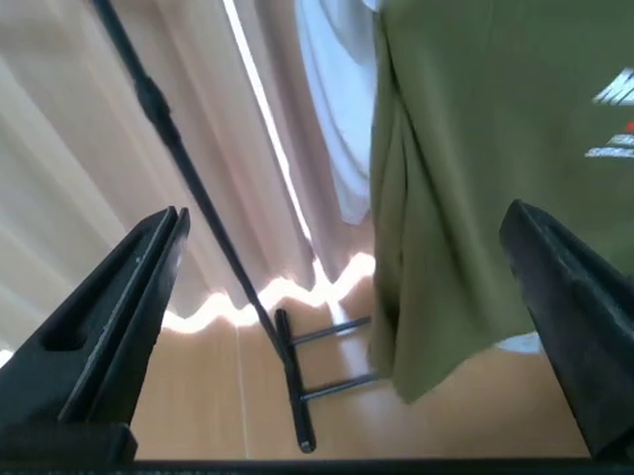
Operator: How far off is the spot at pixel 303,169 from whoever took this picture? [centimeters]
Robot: The depth is 98 cm.
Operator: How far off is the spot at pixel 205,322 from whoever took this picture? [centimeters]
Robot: The depth is 134 cm.
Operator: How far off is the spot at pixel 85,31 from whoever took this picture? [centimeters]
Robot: The depth is 71 cm.
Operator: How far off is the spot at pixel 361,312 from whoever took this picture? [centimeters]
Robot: The depth is 126 cm.
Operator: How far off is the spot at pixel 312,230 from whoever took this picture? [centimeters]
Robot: The depth is 113 cm.
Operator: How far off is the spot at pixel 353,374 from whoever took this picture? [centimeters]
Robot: The depth is 116 cm.
